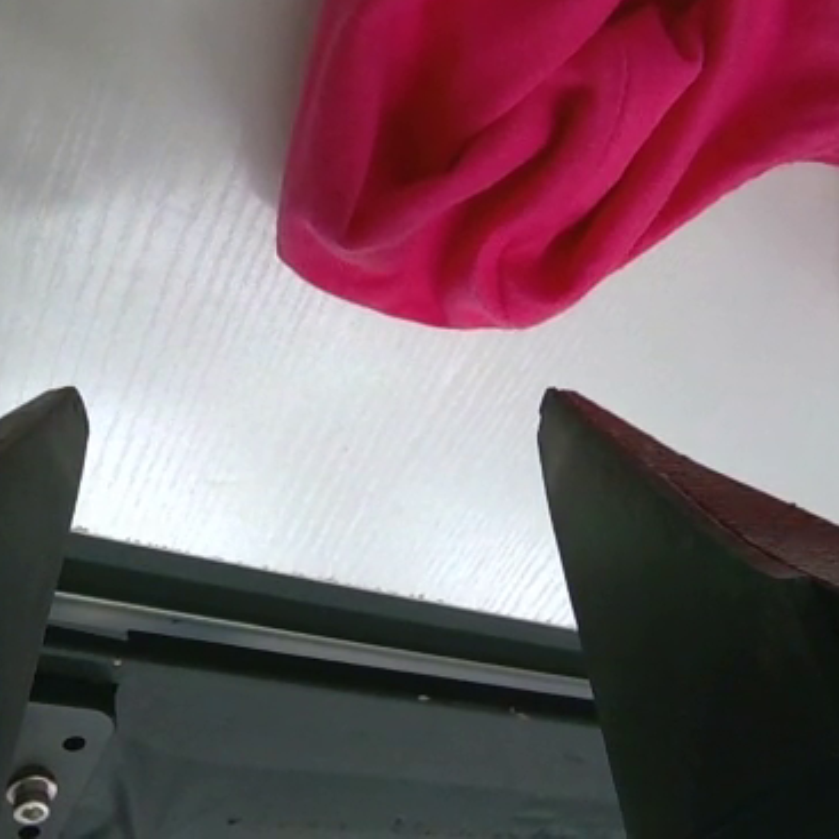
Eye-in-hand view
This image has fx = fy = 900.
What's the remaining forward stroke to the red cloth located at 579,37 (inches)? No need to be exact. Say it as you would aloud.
two inches

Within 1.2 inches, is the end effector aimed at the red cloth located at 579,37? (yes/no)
no

